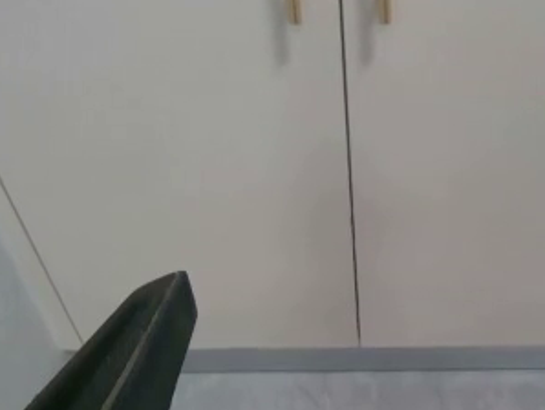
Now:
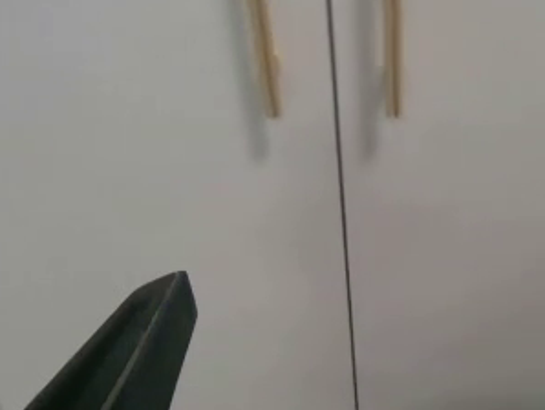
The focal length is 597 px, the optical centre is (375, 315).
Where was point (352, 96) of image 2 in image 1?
[353, 10]
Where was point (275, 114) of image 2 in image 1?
[295, 21]
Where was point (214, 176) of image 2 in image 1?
[249, 77]
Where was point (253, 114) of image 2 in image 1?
[280, 25]
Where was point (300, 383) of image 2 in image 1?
[310, 266]
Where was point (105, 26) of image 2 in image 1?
out of view
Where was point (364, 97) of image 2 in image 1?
[363, 12]
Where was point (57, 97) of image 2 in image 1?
[135, 11]
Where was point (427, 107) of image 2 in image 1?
[409, 20]
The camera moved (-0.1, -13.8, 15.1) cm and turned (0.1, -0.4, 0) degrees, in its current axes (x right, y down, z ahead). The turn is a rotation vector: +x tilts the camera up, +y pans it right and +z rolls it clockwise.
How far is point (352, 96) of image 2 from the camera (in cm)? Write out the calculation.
Same point in image 1: (353, 10)
Lens distortion: small
Without the rotation = (353, 10) rotated by (-0.1, 0.4, 0) degrees = (357, 11)
Parallax in y = 11 - 96 = -85 px
Pixels from centre = 11 - 315 = -304 px
Depth = (focal length × move down - pixels from centre × move ahead) / parallax = (597 × (-13.8) - (-304) × 15.1) / (-85) = (-8238.6 - (-4590.4)) / (-85) = -3648.2 / (-85) = 42.9 cm
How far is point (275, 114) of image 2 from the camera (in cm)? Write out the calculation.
Same point in image 1: (295, 21)
Lens distortion: small
Without the rotation = (295, 21) rotated by (-0.1, 0.4, 0) degrees = (299, 23)
Parallax in y = 23 - 114 = -91 px
Pixels from centre = 23 - 315 = -292 px
Depth = (focal length × move down - pixels from centre × move ahead) / parallax = (597 × (-13.8) - (-292) × 15.1) / (-91) = (-8238.6 - (-4409.2)) / (-91) = -3829.4 / (-91) = 42.1 cm
